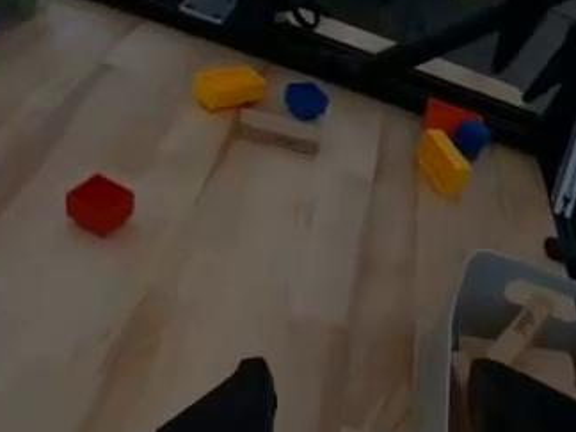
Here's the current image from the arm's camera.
> How far away is the red block seen at (100, 201) from the hand's fingertips, in mm?
328 mm
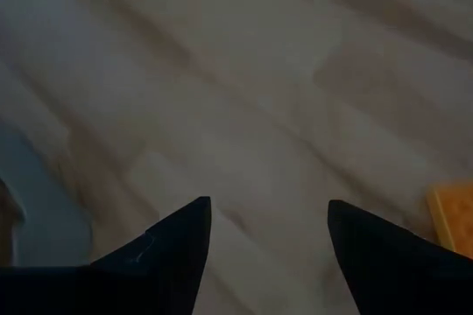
> How far away is the yellow-orange block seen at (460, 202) from the hand's fingertips, in mm?
159 mm
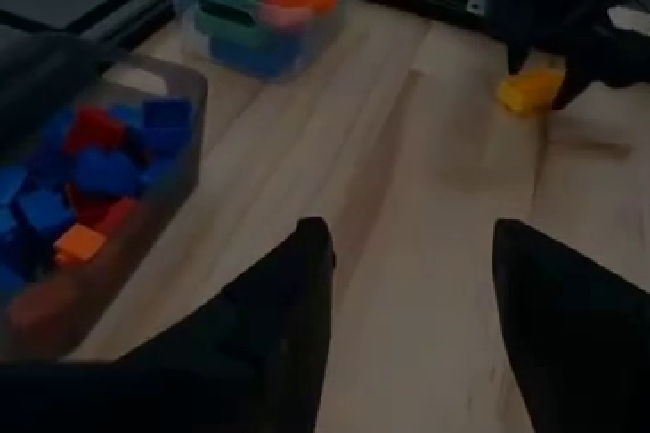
> How far away is the small blue brick seen at (9, 179) from the hand's fingertips, in mm?
345 mm
